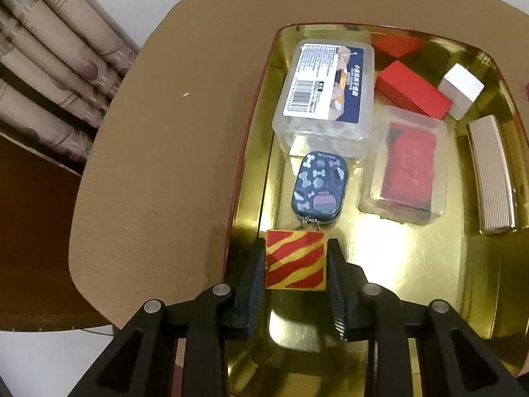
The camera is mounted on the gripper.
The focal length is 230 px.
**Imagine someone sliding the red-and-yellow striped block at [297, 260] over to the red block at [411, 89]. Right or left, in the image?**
right

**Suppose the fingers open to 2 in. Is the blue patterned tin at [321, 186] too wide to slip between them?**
No.

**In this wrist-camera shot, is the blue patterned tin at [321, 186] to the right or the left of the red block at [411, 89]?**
left

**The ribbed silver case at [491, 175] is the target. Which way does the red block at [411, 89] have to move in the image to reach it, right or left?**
right

